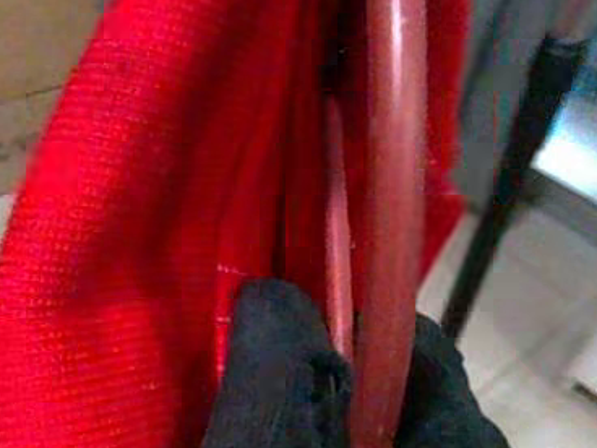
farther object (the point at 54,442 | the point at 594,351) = The point at 594,351.
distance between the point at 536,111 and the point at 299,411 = 40 centimeters.
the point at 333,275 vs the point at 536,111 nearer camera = The point at 333,275.
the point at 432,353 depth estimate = 8 centimeters.
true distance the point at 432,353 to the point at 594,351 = 101 centimeters.
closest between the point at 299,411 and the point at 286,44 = The point at 299,411.
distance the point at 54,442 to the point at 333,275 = 5 centimeters.
